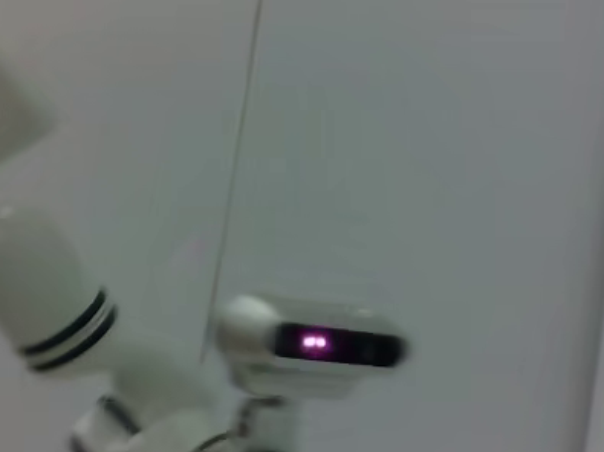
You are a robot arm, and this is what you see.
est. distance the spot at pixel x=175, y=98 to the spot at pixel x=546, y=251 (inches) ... 14.5
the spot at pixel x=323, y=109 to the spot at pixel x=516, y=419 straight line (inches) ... 13.2
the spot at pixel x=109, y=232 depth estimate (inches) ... 31.1
